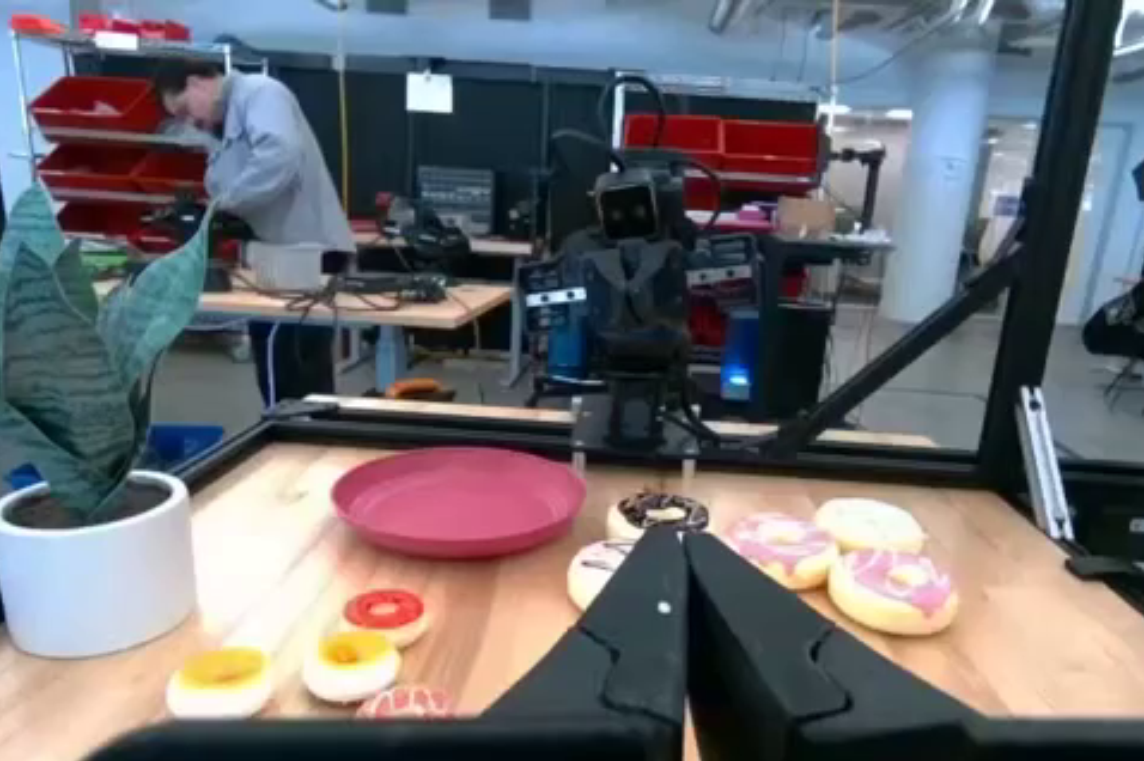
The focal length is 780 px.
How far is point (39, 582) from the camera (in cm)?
40.0
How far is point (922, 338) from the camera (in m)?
0.74
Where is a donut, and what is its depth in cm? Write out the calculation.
Location: (889, 587)
Endpoints: (828, 586), (957, 597)
Apparent size = sqrt((957 - 828)^2 + (597 - 586)^2) = 129 px
True size ≈ 7.9 cm
Distance = focal length * true size / apparent size = 780 * 7.9 / 129 = 47.8 cm
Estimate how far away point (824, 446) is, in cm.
80.4
